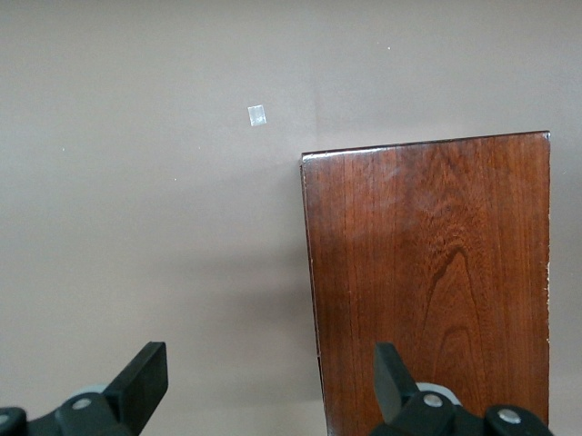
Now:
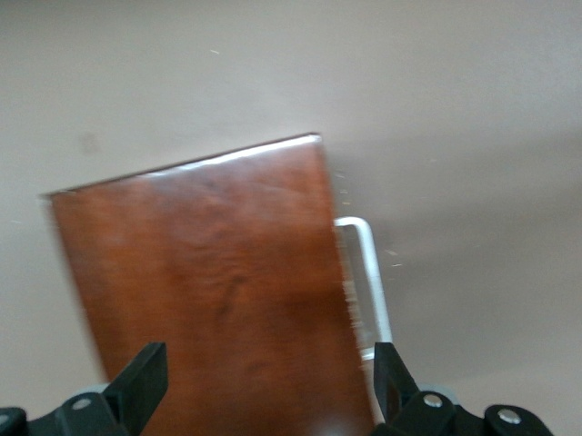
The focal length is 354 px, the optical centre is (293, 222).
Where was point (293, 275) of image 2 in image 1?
[505, 251]
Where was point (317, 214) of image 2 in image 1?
[536, 202]
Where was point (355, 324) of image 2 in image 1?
[548, 301]
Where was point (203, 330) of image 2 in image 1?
[417, 291]
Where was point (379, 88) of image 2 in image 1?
[527, 103]
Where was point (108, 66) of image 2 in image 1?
[289, 48]
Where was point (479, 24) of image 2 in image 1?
out of view
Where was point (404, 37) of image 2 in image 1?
[557, 60]
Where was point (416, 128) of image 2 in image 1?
[554, 143]
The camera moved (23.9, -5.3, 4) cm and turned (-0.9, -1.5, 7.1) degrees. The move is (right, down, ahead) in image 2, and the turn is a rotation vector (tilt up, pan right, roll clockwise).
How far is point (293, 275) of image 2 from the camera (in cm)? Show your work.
Match in image 1: (505, 251)
Lens distortion: small
With the camera's turn undone = (505, 251) rotated by (0.9, 1.5, -7.1) degrees = (519, 218)
Disparity in x = 519 - 293 = 226 px
Pixels from centre = 519 - 293 = 226 px
Depth = (focal length * move right - pixels from centre * move ahead) / disparity = (354 * 23.9 - 226 * 4) / 226 = (8460.6 - 904) / 226 = 7556.6 / 226 = 33.4 cm
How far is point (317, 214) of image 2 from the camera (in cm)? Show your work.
Match in image 1: (536, 202)
Lens distortion: small
With the camera's turn undone = (536, 202) rotated by (0.9, 1.5, -7.1) degrees = (545, 165)
Disparity in x = 545 - 317 = 228 px
Pixels from centre = 545 - 293 = 252 px
Depth = (focal length * move right - pixels from centre * move ahead) / disparity = (354 * 23.9 - 252 * 4) / 228 = (8460.6 - 1008) / 228 = 7452.6 / 228 = 32.7 cm
